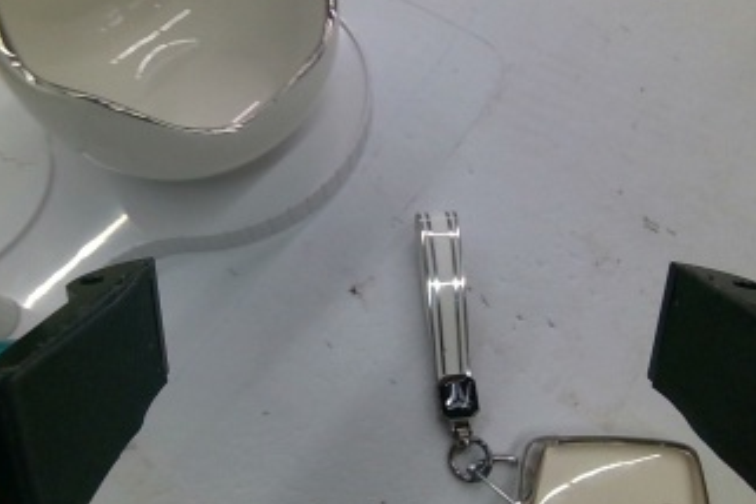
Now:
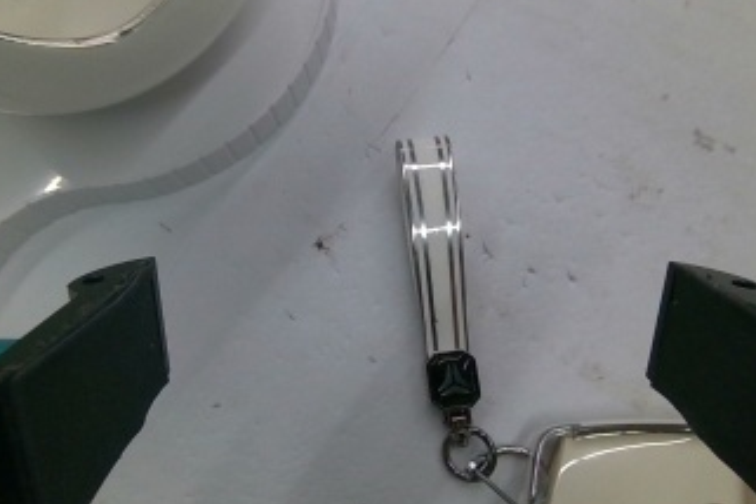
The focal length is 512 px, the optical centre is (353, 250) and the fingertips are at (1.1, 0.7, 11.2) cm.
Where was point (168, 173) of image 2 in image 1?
[242, 229]
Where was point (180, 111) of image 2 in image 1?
[253, 185]
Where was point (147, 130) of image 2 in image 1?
[227, 198]
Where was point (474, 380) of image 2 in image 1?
[474, 398]
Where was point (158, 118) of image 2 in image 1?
[236, 190]
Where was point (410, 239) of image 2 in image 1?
[426, 289]
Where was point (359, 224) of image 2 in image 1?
[385, 276]
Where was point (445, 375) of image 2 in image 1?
[451, 393]
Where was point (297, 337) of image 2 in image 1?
[334, 362]
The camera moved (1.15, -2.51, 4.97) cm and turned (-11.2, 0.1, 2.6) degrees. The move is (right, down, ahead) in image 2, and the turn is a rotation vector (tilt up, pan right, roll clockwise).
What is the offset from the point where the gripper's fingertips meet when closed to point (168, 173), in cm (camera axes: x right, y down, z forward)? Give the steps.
Same point in image 1: (242, 229)
Lens distortion: small
Without the rotation = (242, 229) rotated by (11.2, -0.1, -2.6) degrees = (235, 132)
Shift in x = 235 - 168 = 67 px
Pixels from centre = 235 - 353 = -118 px
Depth = (focal length * move right - pixels from centre * move ahead) / shift = (512 * 1.15 - (-118) * 4.97) / 67 = (588.8 - (-586.46)) / 67 = 1175.26 / 67 = 17.5 cm
Right of the camera = (x - centre x) * depth / focal length = (168 - 353) * 17.5 / 512 = -6.3 cm
Down from the camera = (y - centre y) * depth / focal length = (173 - 250) * 17.5 / 512 = -2.6 cm
Offset = (right, down, depth) - fingertips = (-6.3, -2.6, 17.5) - (1.1, 0.7, 11.2) = (-7.4, -3.3, 6.3) cm
Would the fingertips close on that exact spot? no
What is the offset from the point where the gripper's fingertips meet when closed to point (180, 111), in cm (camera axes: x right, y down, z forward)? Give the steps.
Same point in image 1: (253, 185)
Lens distortion: small
Without the rotation = (253, 185) rotated by (11.2, -0.1, -2.6) degrees = (242, 84)
Shift in x = 242 - 180 = 62 px
Pixels from centre = 242 - 353 = -111 px
Depth = (focal length * move right - pixels from centre * move ahead) / shift = (512 * 1.15 - (-111) * 4.97) / 62 = (588.8 - (-551.67)) / 62 = 1140.47 / 62 = 18.4 cm
Right of the camera = (x - centre x) * depth / focal length = (180 - 353) * 18.4 / 512 = -6.2 cm
Down from the camera = (y - centre y) * depth / focal length = (111 - 250) * 18.4 / 512 = -5.0 cm
Offset = (right, down, depth) - fingertips = (-6.2, -5.0, 18.4) - (1.1, 0.7, 11.2) = (-7.3, -5.7, 7.2) cm
Would the fingertips close on that exact spot? no
